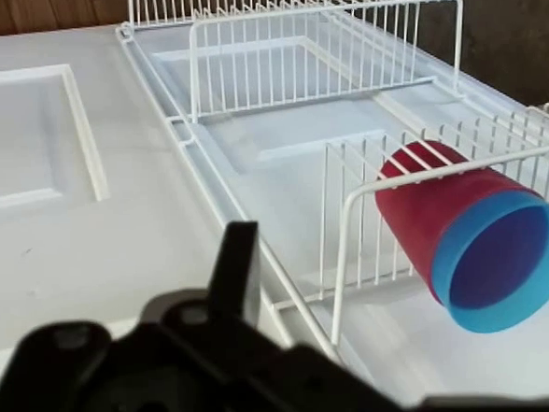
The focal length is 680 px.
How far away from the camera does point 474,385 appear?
0.384 metres

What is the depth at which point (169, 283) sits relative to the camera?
0.478 metres

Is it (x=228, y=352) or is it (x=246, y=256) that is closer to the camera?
(x=228, y=352)

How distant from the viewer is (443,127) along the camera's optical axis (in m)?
0.671

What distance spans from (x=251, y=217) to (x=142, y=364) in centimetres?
43.7

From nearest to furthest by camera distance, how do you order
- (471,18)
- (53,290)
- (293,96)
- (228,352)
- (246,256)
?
(228,352), (246,256), (53,290), (293,96), (471,18)

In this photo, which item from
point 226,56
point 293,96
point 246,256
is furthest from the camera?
point 226,56

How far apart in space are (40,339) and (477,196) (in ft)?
0.859

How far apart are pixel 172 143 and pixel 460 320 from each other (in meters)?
0.392

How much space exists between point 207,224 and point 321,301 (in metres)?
0.128

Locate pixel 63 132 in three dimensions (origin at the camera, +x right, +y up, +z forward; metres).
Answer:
(-0.215, 0.076, 0.715)

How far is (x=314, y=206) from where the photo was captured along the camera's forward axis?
0.559 meters

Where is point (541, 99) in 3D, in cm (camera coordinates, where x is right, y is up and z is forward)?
(54.7, 21.7, 135.9)

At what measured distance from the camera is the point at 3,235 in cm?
54.8

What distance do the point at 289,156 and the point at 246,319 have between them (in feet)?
1.683

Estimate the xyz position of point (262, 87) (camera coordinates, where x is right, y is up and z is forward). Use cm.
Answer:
(-1.3, 13.8, 79.1)

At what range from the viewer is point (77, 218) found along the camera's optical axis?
56.2cm

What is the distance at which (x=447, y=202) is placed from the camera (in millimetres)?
345

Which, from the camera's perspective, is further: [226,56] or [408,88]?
[226,56]

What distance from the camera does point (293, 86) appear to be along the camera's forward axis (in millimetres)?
792

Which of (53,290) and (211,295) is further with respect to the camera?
(53,290)

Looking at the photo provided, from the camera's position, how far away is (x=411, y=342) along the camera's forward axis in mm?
416

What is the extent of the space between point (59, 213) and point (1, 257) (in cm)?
6.6
